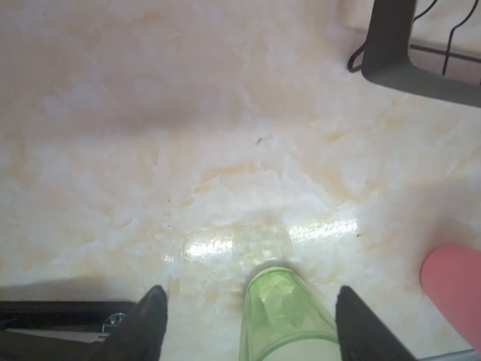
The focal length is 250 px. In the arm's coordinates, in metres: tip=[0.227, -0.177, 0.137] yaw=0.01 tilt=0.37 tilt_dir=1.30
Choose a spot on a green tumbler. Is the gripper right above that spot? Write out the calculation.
Green tumbler: at (284, 325)
Going straight down, the gripper lands at: (234, 200)
Offset right in the picture ~ 0.027 m
Offset up in the picture ~ -0.057 m
Picture right, in the arm's axes = (cos(yaw), sin(yaw)) = (cos(0.01), sin(0.01)) = (1.000, 0.010)
Picture up, in the arm's axes = (-sin(yaw), cos(yaw)) = (-0.010, 1.000)
Move = offset right * picture right + offset up * picture up = 0.027 * (1.000, 0.010) + (-0.057) * (-0.010, 1.000) = (0.028, -0.057) m
Goal = tip + move = (0.227, -0.177) + (0.028, -0.057) = (0.255, -0.234) m
Distance to move = sqrt(0.028**2 + (-0.057)**2) = 0.064 m
Lined up (within 0.02 m)? 0.064 >= 0.02, so no
